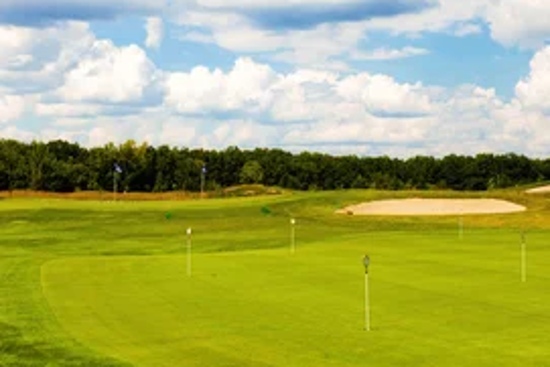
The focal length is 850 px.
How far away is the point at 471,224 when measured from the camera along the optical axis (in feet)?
212

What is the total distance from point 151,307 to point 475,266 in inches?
611

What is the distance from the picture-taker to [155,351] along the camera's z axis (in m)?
19.0

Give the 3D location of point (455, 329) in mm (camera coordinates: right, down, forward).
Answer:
(4451, 3594, 21195)

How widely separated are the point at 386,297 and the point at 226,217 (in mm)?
40781

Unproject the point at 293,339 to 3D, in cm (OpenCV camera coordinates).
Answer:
(43, 366, 2015)

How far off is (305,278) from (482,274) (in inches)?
265

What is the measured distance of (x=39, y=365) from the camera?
1732cm

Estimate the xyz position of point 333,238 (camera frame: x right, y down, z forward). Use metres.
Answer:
(3.80, 3.53, 55.23)

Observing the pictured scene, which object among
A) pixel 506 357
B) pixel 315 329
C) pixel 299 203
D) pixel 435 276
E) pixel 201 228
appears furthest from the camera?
pixel 299 203

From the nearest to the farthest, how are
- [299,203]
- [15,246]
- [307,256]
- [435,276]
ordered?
1. [435,276]
2. [307,256]
3. [15,246]
4. [299,203]

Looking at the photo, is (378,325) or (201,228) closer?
(378,325)

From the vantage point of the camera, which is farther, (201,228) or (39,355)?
(201,228)

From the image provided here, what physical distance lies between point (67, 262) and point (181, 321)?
681 inches

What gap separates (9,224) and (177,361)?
158 feet

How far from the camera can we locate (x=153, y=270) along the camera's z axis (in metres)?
35.0

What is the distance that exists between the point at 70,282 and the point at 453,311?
47.1 ft

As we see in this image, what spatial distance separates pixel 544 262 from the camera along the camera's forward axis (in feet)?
122

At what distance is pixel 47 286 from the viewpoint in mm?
29903

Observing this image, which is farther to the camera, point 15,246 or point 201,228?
point 201,228

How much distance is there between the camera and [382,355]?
18349 mm

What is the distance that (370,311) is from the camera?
23996 millimetres

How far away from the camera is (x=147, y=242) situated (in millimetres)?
51844
